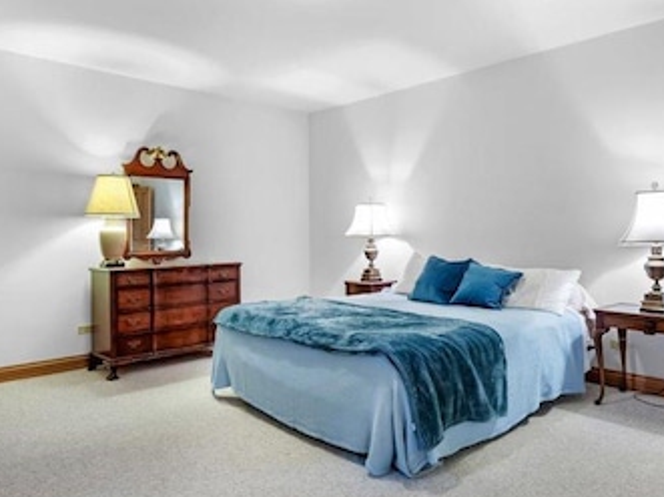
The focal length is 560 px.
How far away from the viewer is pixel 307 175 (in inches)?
265

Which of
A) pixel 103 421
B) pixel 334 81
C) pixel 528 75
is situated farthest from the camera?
pixel 334 81

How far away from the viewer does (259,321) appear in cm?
361

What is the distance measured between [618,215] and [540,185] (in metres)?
0.70

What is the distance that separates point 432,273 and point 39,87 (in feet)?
11.7

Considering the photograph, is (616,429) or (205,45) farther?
(205,45)

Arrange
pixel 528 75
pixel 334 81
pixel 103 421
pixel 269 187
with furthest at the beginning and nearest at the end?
pixel 269 187
pixel 334 81
pixel 528 75
pixel 103 421

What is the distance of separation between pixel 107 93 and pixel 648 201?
4563mm

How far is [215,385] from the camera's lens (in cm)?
416

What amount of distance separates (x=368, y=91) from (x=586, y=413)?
3689 mm

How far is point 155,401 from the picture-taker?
4098mm

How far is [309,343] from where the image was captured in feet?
10.3

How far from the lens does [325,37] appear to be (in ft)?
13.8

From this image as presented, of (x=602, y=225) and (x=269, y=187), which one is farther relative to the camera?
(x=269, y=187)

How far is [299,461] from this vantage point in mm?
2944

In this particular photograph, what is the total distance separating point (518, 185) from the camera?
14.9 ft

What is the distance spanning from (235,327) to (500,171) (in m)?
2.52

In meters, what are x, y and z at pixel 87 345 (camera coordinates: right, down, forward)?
(-2.06, 0.82, 5.23)

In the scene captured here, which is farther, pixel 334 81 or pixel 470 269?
pixel 334 81

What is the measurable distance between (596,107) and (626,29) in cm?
58

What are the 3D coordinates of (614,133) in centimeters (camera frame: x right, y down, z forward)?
(210, -85, 386)

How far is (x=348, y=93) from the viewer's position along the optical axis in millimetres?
5745

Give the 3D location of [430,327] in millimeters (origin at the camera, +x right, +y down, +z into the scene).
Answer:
(570, 441, 3136)
